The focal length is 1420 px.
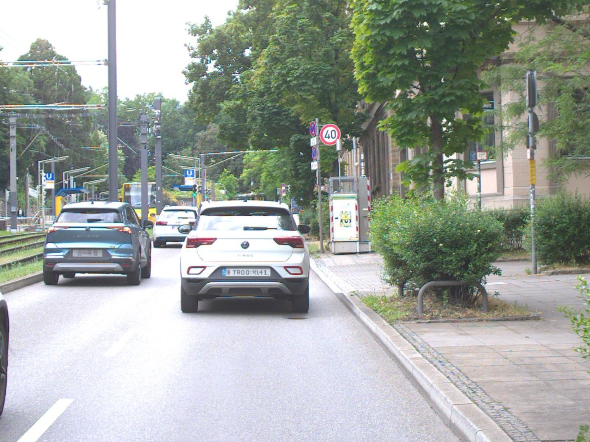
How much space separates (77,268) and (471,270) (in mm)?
10849

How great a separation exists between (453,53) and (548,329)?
3.75 meters

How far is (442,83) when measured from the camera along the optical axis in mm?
16796

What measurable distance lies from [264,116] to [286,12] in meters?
15.1

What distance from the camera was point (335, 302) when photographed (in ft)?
70.3

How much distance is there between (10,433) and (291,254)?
9424mm

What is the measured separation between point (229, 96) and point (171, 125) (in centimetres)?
1456

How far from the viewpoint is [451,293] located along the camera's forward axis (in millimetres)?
16569

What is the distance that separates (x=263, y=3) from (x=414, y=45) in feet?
96.0

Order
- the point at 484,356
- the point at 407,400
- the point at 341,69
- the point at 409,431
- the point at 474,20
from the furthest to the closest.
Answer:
the point at 341,69
the point at 474,20
the point at 484,356
the point at 407,400
the point at 409,431

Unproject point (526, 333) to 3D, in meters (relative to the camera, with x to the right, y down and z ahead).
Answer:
(2.37, 1.14, 14.54)

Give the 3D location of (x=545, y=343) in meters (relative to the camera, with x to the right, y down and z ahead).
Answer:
(2.35, 1.15, 13.34)

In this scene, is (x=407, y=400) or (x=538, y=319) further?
(x=538, y=319)

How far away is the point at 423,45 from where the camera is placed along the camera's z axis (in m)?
16.5

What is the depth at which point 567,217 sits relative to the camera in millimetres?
24279

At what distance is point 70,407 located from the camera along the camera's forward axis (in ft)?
34.5

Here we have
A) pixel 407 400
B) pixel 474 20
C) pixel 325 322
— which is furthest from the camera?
pixel 325 322

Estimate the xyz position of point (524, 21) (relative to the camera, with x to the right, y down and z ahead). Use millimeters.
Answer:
(2831, -2450, 17528)

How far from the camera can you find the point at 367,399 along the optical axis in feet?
36.2

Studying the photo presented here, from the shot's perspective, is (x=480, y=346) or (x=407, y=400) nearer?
(x=407, y=400)

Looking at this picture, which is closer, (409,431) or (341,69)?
(409,431)

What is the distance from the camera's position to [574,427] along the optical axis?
855cm

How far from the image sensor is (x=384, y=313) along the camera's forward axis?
57.6 ft
